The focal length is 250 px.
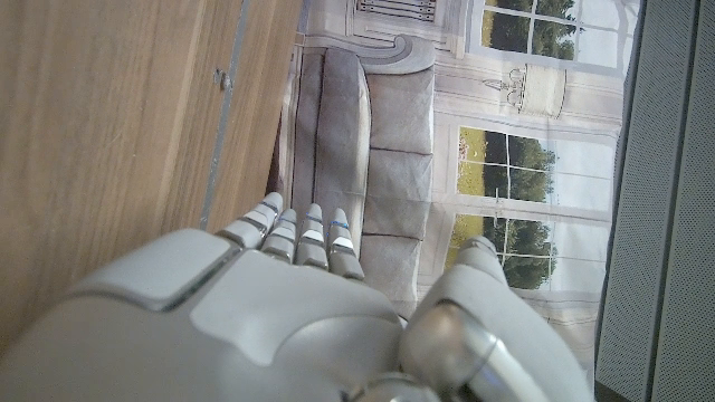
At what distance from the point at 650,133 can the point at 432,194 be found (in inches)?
48.90

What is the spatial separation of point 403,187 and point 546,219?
36.3cm

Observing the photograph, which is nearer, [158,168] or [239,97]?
[158,168]

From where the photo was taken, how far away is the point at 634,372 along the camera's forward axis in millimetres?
1094

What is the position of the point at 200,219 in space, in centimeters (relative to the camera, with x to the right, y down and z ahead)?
(-18.5, 1.1, 28.7)

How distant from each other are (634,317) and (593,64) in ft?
3.575

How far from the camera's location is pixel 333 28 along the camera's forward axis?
57.2 cm

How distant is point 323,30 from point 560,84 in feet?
1.961

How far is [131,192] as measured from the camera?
17.8 centimetres

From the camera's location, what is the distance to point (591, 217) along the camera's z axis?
62.6 centimetres

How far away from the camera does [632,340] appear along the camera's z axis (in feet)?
3.589

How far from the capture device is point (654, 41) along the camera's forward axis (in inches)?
45.05

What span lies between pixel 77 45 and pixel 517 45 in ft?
2.559

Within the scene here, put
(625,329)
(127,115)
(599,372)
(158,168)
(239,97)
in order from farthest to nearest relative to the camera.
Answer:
(599,372), (625,329), (239,97), (158,168), (127,115)

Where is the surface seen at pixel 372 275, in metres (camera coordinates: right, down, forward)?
(0.028, 0.148, 0.606)

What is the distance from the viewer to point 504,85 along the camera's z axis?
61.3 cm

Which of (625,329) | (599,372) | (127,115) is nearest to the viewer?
(127,115)

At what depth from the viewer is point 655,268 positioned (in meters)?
1.029

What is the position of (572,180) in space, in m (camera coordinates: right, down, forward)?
(0.528, -0.067, 0.619)

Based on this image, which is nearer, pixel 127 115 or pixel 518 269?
pixel 127 115

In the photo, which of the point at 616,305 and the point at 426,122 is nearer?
the point at 426,122

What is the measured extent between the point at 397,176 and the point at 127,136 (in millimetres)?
470

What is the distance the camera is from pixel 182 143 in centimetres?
22.6
